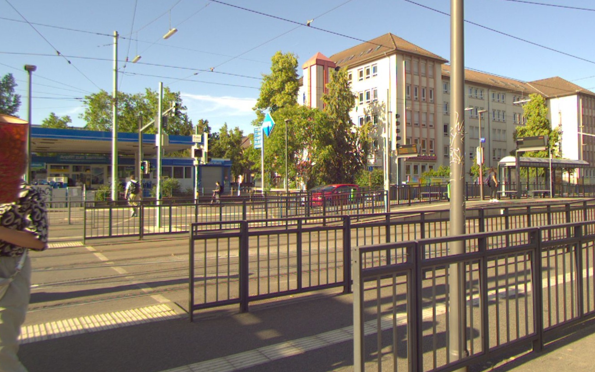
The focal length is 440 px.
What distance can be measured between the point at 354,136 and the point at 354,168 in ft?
14.0

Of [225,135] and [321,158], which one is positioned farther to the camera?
[225,135]

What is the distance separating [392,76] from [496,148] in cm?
3201

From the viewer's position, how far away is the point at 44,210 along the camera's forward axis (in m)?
2.45

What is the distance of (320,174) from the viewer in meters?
53.6

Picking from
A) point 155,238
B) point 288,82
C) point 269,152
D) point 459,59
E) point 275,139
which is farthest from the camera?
point 288,82

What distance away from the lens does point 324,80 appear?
61.5 m

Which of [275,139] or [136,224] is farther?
[275,139]

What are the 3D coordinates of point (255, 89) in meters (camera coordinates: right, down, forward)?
(-6.03, -13.48, 64.08)

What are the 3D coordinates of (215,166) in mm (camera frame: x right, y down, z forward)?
(-10211, -2440, 56252)

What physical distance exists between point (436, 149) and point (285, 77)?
23766mm

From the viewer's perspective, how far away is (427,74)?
57.5 metres

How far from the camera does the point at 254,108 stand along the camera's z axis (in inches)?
2646

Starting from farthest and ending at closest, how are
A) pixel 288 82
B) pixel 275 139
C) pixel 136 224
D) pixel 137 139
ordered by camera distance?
pixel 288 82 → pixel 275 139 → pixel 137 139 → pixel 136 224

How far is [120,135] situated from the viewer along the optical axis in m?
34.6

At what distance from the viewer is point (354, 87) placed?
5547cm

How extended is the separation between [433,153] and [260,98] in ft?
83.4

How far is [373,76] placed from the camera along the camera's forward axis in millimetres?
57730

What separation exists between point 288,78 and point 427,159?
22.2 metres

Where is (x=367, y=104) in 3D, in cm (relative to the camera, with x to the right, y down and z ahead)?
(945, -1060, 5889)

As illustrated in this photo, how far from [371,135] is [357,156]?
5.49 metres

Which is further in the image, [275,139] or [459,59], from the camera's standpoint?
[275,139]

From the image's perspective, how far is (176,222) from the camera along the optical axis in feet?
47.6
